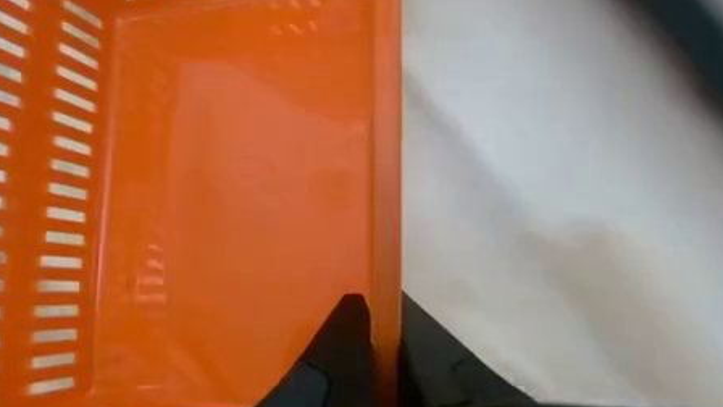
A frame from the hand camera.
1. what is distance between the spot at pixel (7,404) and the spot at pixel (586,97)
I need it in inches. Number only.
11.4
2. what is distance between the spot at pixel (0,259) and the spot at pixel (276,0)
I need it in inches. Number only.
5.9
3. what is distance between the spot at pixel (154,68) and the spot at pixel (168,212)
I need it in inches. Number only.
2.6
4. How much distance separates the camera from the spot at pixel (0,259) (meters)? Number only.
0.169
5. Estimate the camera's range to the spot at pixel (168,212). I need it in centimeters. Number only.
21.6
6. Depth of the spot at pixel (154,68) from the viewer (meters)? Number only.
0.229
